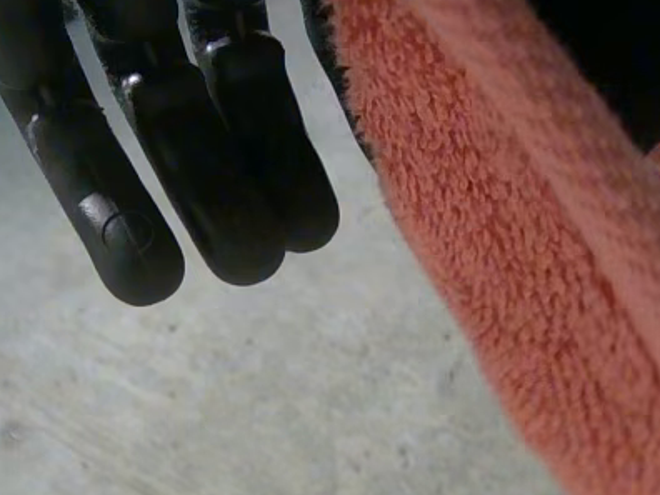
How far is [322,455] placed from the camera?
0.794 meters

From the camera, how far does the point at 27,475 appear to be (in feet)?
2.630

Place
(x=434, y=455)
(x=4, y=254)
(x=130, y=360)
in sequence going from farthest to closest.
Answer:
(x=4, y=254) → (x=130, y=360) → (x=434, y=455)

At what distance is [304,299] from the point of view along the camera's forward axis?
961 mm

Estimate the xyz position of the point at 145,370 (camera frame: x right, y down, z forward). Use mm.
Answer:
(-256, 172, 896)

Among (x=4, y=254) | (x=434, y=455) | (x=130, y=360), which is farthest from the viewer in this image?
(x=4, y=254)

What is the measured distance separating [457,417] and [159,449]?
381 millimetres

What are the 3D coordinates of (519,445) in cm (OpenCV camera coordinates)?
(23.0, 24.2, 78.6)

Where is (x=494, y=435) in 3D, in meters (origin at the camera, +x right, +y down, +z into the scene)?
(0.201, 0.232, 0.796)

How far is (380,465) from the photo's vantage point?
30.73 inches

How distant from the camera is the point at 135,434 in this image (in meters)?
0.831

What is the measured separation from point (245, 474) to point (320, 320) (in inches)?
9.65

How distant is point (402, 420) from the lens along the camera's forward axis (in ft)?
2.686

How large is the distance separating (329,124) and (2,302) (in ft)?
2.103

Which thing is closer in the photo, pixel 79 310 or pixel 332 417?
pixel 332 417

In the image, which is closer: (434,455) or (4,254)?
(434,455)

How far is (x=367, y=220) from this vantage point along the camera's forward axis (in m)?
1.061

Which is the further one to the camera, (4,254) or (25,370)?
(4,254)

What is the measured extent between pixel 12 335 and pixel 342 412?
51.0cm

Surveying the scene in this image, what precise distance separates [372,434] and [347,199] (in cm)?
42.7

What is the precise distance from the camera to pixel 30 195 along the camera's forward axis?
115.8cm

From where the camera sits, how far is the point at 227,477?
78.3cm

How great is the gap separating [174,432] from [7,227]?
52.7 centimetres
